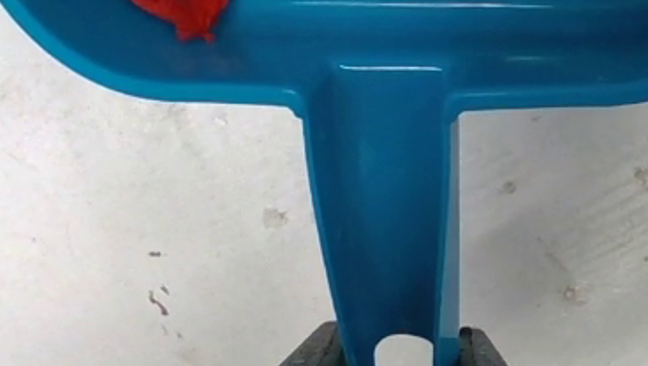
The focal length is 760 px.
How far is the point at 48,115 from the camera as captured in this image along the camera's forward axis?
0.238 m

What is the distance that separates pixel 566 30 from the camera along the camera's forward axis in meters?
0.108

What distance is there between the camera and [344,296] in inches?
4.52

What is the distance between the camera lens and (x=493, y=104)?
0.099 meters

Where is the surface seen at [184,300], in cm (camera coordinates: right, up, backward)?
(-4.2, -3.6, -24.1)

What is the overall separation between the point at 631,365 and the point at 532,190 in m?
0.060

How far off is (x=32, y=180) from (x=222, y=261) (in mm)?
62

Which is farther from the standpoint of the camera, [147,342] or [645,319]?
[147,342]

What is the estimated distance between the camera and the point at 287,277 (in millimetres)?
231

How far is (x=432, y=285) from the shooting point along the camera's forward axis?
0.114m

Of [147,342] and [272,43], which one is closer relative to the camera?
[272,43]

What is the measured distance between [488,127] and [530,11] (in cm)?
9.7

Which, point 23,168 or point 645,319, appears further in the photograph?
point 23,168

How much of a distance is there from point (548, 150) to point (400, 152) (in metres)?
0.107

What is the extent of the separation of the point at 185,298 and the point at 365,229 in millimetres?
140

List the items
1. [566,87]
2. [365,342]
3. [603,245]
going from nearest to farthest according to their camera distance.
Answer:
[566,87], [365,342], [603,245]

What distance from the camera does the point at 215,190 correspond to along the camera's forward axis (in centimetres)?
23.1

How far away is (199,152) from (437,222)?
0.427 ft

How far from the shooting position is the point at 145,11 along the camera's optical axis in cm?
12.3

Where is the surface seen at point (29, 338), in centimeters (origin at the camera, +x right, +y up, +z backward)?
(-9.4, -5.1, -25.8)

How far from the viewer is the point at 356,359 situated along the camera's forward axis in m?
0.118

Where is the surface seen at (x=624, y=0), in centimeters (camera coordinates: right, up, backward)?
(4.3, 2.6, -10.8)

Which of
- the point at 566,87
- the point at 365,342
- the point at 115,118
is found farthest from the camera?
the point at 115,118
